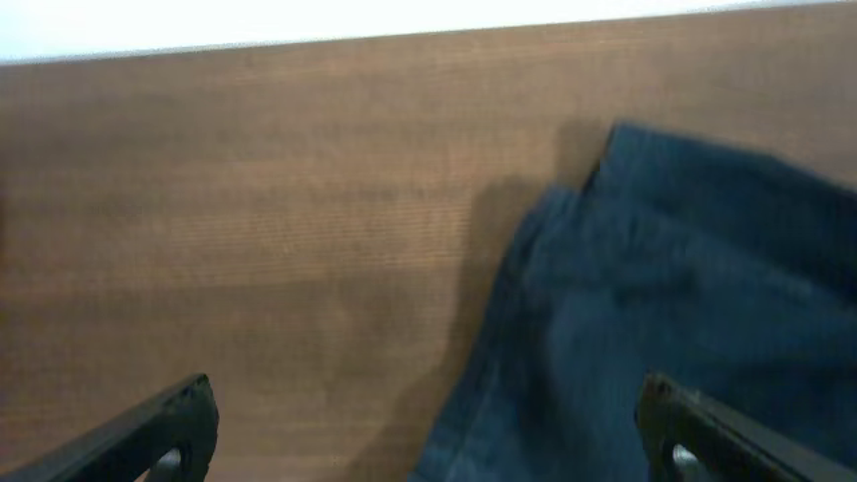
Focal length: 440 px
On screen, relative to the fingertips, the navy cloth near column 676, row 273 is higher.
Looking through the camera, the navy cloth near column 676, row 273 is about 18.2 cm away.
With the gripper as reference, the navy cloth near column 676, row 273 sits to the right.
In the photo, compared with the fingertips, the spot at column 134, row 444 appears lower.
